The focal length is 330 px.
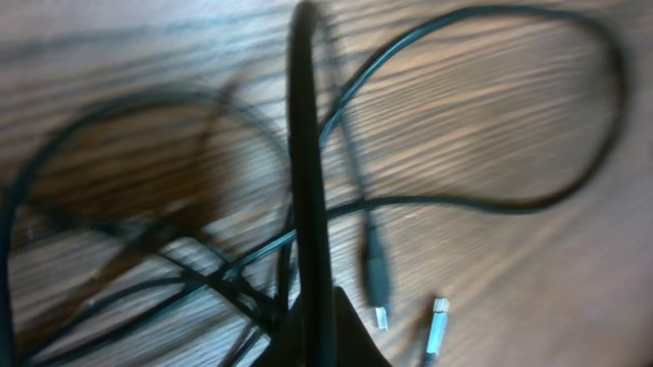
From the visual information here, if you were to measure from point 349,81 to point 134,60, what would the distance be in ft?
0.240

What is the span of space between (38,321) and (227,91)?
98 millimetres

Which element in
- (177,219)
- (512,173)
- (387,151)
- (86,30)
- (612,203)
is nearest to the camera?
(86,30)

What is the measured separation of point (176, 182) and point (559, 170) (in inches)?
7.70

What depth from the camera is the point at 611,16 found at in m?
0.172

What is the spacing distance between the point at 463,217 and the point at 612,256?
0.142m

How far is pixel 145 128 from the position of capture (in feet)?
0.349

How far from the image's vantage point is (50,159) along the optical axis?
0.099 meters

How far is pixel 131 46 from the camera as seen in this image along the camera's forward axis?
0.100m

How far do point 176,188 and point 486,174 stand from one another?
14.1 cm

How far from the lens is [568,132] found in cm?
18.0

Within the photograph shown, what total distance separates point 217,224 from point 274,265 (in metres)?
0.029

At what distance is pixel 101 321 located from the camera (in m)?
0.114

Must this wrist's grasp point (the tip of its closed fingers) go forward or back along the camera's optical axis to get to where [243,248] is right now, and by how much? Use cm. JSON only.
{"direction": "forward", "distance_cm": 3.2}

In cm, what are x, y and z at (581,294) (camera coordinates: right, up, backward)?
(17.0, -7.3, -21.9)

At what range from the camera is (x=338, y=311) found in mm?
75

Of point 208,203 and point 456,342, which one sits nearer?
point 208,203

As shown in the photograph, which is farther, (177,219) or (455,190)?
(455,190)

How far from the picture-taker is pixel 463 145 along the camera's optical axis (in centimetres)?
15.5

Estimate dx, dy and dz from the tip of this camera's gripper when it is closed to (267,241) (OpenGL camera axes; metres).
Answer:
(-0.023, 0.011, -0.035)

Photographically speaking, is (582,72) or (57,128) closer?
(57,128)

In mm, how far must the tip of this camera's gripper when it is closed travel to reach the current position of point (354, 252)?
53

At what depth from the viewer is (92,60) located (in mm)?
97

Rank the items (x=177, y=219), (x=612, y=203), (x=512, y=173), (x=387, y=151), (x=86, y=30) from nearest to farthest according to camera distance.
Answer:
1. (x=86, y=30)
2. (x=177, y=219)
3. (x=387, y=151)
4. (x=512, y=173)
5. (x=612, y=203)

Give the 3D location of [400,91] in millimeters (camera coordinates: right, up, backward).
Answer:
(30, 39, -137)

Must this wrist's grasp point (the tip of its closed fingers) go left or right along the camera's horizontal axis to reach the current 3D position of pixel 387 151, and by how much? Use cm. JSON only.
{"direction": "right", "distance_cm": 2.6}

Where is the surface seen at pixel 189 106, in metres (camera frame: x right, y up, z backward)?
(-0.046, 0.026, -0.110)
